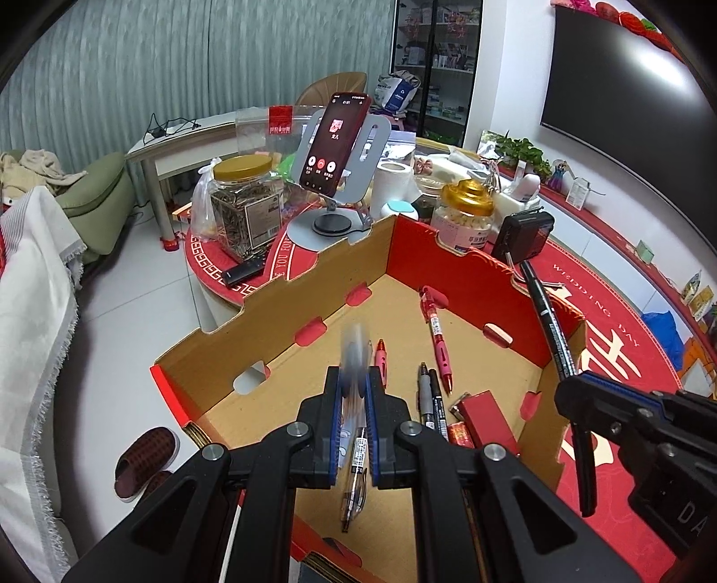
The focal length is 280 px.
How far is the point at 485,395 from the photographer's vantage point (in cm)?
21.9

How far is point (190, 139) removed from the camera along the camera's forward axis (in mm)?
851

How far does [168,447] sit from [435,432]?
0.715 metres

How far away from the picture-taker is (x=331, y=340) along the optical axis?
0.284 metres

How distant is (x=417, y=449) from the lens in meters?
0.071

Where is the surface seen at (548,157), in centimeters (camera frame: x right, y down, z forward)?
(140.0, -106.4, 137.1)

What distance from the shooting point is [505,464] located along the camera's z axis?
0.058 metres

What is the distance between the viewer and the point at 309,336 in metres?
0.284

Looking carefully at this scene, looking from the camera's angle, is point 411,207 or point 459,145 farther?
point 459,145

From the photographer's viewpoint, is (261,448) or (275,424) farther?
(275,424)

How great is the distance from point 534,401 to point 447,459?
247mm

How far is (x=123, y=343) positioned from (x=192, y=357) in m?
0.919

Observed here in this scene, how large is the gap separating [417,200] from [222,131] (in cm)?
99.3

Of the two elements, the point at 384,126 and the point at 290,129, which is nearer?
the point at 384,126

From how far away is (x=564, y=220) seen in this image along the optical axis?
1.263 meters

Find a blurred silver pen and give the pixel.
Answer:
[355,354]

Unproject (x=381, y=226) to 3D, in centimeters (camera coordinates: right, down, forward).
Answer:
(3.2, -8.8, 29.5)

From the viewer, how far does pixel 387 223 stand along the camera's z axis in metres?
0.302
